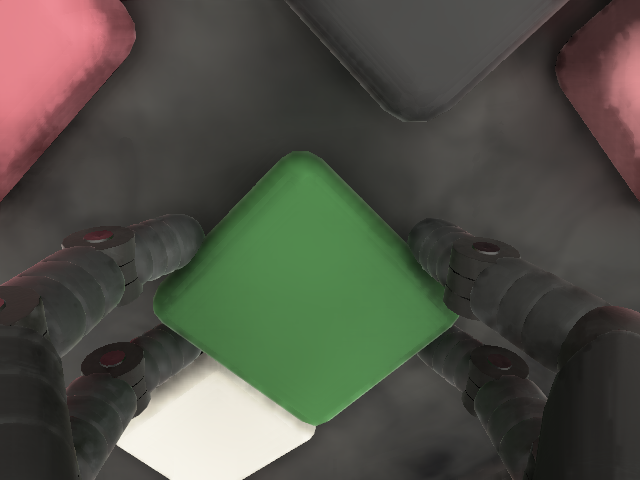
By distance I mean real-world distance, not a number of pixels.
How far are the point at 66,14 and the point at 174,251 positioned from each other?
60 mm

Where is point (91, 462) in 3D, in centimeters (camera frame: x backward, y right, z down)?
(-9.4, -5.1, 5.0)

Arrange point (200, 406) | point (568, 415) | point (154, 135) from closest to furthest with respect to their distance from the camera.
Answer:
point (568, 415) → point (154, 135) → point (200, 406)

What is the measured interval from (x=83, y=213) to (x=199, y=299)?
0.210 feet

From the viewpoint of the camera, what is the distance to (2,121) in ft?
0.347

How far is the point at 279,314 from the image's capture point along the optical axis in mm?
123

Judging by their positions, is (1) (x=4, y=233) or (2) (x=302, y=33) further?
(1) (x=4, y=233)

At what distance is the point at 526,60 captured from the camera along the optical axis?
5.00 inches

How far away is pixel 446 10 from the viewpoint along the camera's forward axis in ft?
0.297

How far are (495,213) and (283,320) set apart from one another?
3.31 inches

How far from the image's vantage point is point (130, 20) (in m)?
0.114

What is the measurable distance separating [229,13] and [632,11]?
10.4cm

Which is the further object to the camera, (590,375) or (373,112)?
(373,112)

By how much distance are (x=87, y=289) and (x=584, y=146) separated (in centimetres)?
15.1

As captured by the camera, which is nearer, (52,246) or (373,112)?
(373,112)

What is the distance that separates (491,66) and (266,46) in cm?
6.5

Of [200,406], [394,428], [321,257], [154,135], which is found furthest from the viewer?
[394,428]

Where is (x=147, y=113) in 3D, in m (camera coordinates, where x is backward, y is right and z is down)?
(-0.135, -0.055, -0.041)

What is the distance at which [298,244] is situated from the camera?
11.5 cm

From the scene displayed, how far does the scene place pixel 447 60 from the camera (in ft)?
0.311

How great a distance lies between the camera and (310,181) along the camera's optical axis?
109mm

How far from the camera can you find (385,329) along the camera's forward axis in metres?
0.127

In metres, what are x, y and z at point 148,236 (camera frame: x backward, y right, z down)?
(-0.109, -0.044, -0.001)
